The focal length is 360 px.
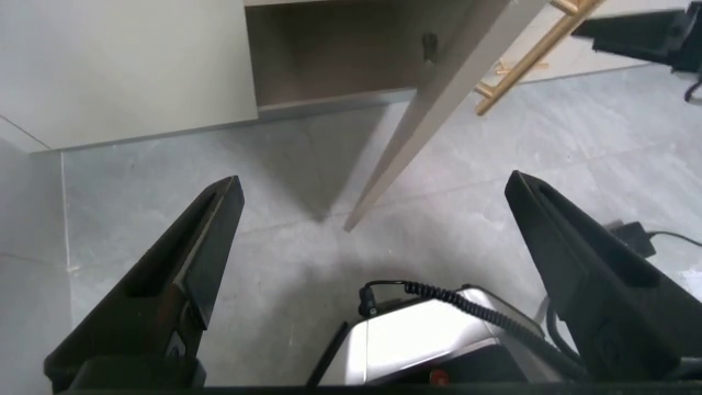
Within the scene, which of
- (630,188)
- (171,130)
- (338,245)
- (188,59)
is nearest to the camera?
(188,59)

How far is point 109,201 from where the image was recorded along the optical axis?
2.340 feet

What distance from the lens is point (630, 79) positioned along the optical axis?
3.638ft

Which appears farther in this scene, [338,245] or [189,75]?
[338,245]

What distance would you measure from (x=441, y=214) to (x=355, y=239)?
22.7 cm

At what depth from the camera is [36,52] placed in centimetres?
41.8

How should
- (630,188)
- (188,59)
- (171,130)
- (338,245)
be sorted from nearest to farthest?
1. (188,59)
2. (171,130)
3. (338,245)
4. (630,188)

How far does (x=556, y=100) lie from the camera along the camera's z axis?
1025 mm

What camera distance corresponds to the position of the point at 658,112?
1115 millimetres

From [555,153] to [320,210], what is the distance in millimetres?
688

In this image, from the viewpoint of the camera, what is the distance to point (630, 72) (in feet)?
3.657

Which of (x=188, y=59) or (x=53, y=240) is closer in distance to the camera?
(x=188, y=59)

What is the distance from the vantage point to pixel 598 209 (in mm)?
993

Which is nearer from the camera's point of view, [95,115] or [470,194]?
[95,115]

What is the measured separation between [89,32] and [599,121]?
121.9 cm

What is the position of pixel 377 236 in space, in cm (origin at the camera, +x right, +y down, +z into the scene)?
(6.5, 8.2, 83.0)

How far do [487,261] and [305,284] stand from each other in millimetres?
449

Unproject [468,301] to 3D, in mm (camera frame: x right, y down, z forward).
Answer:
(197, 166, 593)

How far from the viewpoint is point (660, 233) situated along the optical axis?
1004mm

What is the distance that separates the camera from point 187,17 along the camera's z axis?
42.6cm

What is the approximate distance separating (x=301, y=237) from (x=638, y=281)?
2.381 feet

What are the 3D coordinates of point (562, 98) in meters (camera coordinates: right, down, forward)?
(0.613, -0.296, 1.033)

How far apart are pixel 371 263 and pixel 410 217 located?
14.7 centimetres
